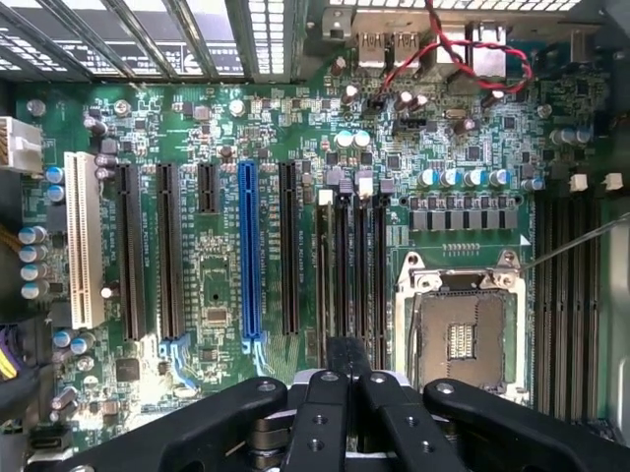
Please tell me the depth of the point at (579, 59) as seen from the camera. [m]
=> 0.195 m
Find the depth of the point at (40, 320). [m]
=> 0.190 m
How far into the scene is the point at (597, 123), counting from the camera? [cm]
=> 22.2 cm
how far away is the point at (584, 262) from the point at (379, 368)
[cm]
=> 13.5 cm
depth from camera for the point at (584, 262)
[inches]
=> 8.8 in
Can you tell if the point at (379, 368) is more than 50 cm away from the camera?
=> Nope
